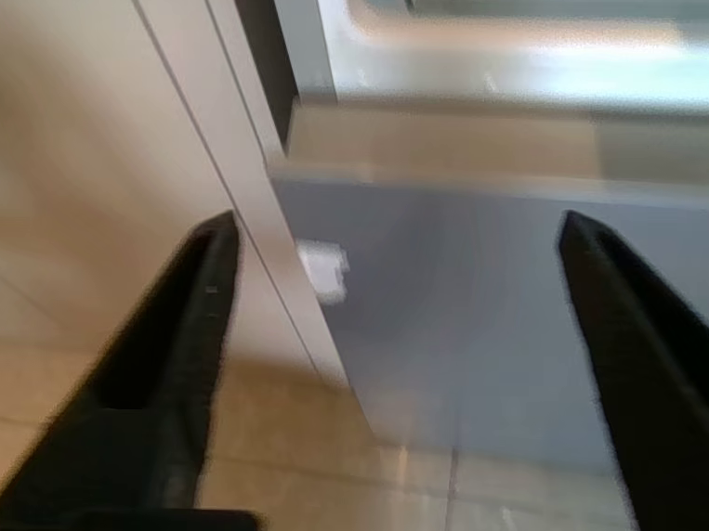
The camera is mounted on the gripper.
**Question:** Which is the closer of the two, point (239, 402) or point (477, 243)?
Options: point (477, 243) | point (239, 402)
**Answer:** point (477, 243)

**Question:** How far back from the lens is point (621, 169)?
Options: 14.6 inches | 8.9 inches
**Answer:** 14.6 inches

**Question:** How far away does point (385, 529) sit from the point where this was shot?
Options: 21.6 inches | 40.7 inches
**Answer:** 40.7 inches

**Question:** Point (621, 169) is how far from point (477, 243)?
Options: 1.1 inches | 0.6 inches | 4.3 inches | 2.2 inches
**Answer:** 4.3 inches

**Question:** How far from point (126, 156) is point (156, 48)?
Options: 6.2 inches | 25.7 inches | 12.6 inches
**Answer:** 6.2 inches

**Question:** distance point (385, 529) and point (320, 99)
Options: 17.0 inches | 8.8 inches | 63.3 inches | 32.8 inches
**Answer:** 32.8 inches

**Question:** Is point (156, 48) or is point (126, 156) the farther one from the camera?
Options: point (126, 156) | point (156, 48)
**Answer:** point (126, 156)

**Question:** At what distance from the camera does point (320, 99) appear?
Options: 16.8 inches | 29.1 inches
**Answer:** 16.8 inches

